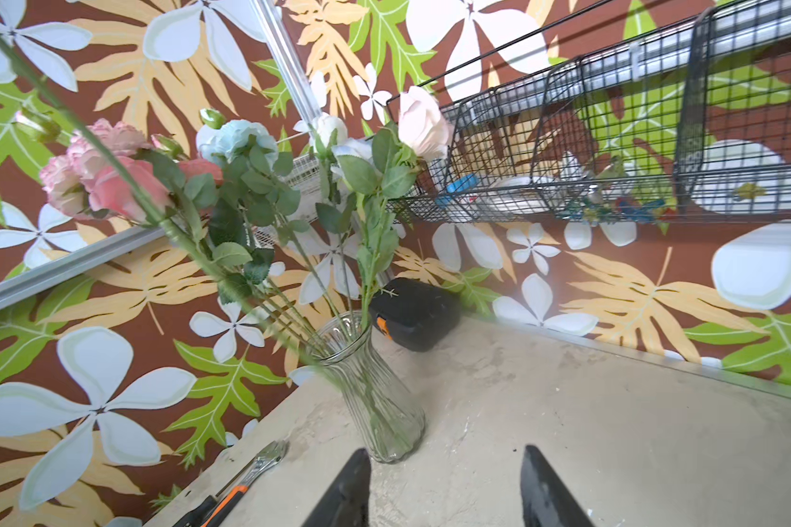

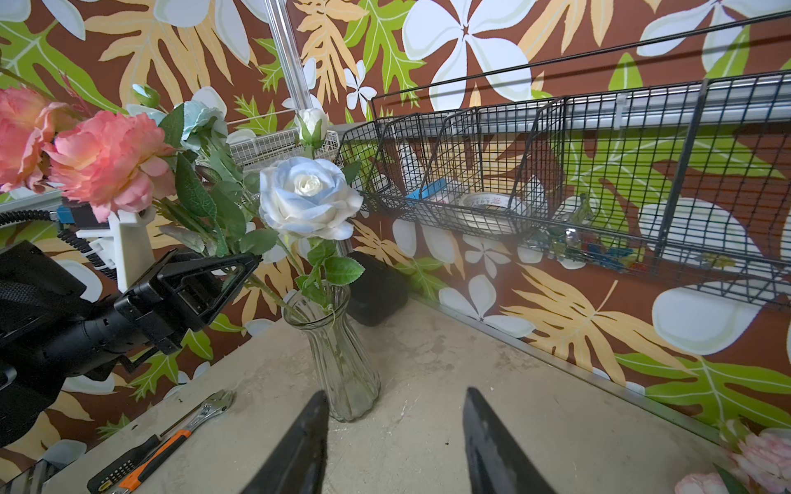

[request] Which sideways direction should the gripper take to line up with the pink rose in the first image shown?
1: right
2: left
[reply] 2
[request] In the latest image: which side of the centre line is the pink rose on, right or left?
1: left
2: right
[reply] 1
